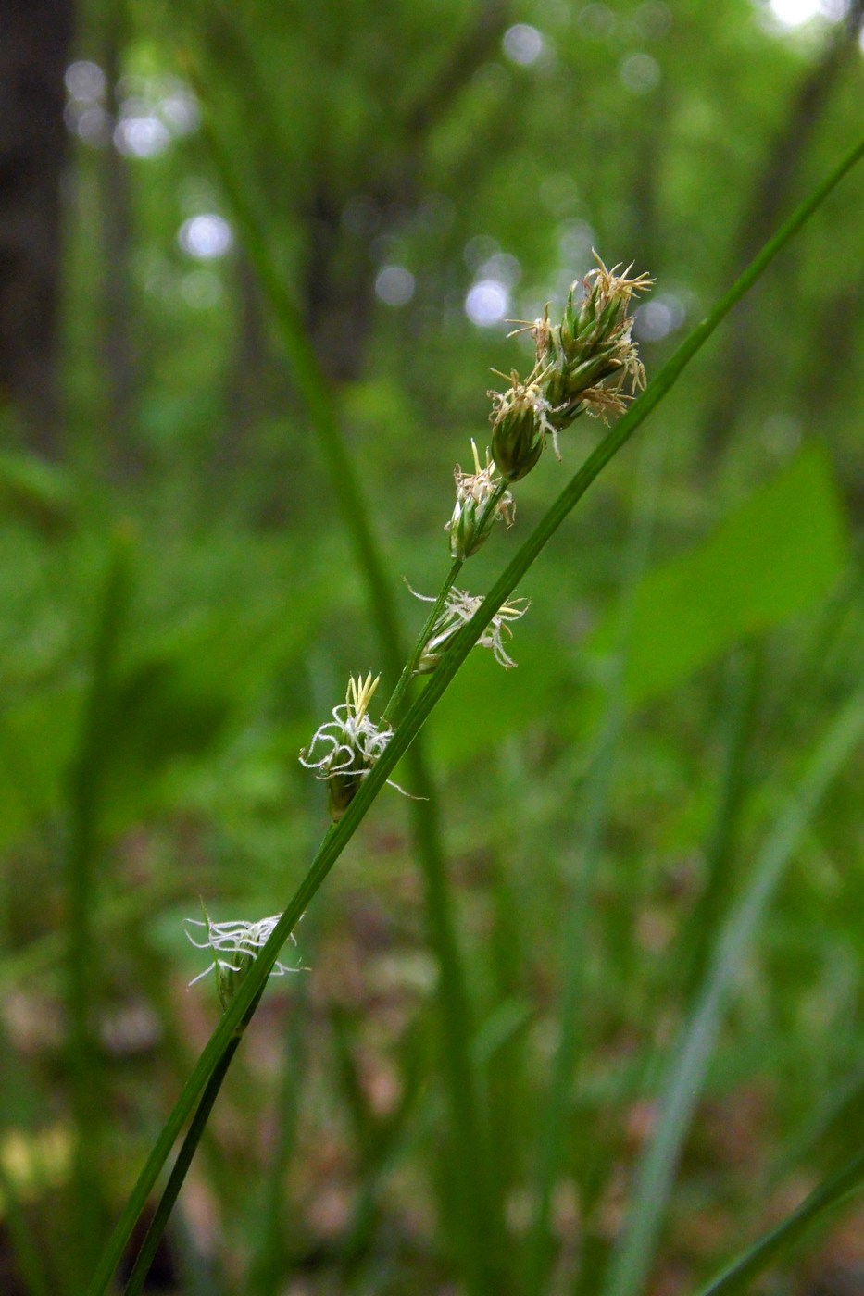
The flower cluster at <569, 371> — how wide is it in reality? Reply in plain English.
Approximately 0.8 cm.

Distance from the slender stem at <419, 647> to the immature fruit capsule at <518, 428>? Reply in plain English.
Straight line: 1.5 cm.

